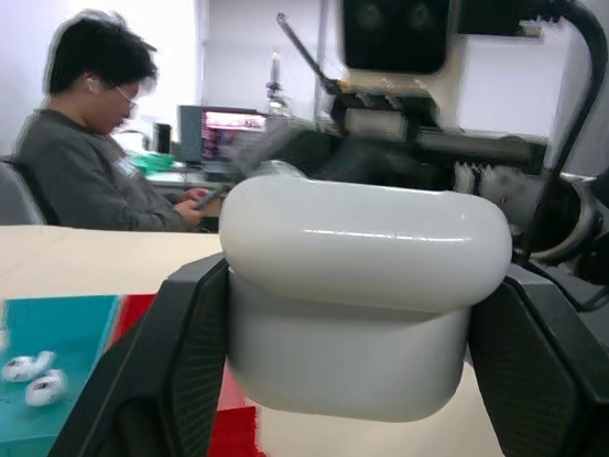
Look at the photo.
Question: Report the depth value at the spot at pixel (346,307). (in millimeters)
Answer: 81 mm.

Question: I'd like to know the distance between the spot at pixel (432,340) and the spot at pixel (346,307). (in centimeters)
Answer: 2 cm.

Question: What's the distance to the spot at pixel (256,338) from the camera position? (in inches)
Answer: 3 in.

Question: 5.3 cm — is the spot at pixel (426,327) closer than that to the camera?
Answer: No.

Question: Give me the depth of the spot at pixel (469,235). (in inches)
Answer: 3 in.

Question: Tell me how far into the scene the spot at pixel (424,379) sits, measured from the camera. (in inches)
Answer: 3 in.

